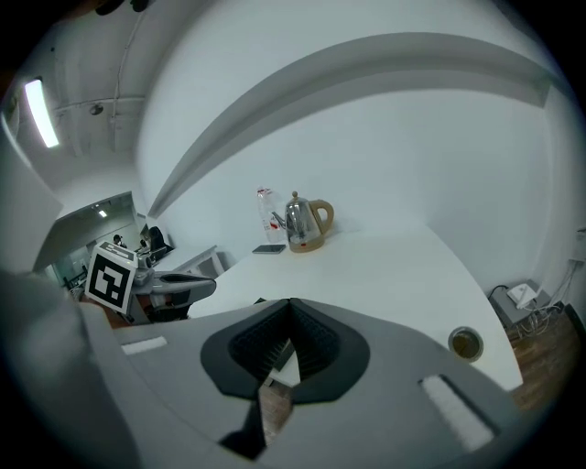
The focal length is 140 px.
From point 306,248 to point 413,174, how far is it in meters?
0.521

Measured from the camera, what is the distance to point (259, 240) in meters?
0.905

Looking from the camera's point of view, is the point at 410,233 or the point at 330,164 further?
the point at 330,164

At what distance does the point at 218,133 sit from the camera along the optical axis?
0.698 metres

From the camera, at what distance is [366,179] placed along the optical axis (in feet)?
1.662

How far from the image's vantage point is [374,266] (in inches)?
13.27

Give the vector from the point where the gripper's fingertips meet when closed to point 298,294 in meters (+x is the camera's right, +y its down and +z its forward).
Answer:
(0.022, 0.103, 0.225)

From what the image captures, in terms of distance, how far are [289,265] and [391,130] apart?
0.651 m

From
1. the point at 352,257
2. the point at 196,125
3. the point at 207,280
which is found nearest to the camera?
the point at 207,280

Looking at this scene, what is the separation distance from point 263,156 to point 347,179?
46.0 cm

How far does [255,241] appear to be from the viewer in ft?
3.043

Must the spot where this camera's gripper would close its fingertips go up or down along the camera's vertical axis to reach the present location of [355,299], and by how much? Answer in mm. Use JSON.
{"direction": "down", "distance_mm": 89}

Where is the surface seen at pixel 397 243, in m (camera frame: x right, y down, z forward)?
(0.349, 0.035, 0.395)

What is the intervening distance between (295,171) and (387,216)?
467 millimetres

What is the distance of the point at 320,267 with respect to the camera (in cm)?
41.4

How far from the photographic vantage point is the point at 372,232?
20.80 inches

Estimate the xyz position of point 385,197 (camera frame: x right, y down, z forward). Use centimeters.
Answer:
(37.8, -14.5, 49.6)

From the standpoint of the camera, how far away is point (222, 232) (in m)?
1.097

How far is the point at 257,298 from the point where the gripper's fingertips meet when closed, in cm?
29.5

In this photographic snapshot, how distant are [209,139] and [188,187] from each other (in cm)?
68.1

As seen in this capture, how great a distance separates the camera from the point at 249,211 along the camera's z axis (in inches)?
33.99

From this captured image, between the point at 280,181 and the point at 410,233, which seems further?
the point at 280,181

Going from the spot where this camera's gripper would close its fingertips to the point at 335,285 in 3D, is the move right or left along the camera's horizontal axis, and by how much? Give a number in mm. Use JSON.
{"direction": "right", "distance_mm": 113}

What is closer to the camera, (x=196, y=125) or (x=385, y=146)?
(x=385, y=146)

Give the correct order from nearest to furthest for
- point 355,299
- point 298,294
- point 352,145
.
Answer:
point 355,299, point 298,294, point 352,145

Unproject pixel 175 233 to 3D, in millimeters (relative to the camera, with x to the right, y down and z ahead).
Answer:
(-1797, 6, 1738)

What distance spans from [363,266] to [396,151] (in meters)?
0.460
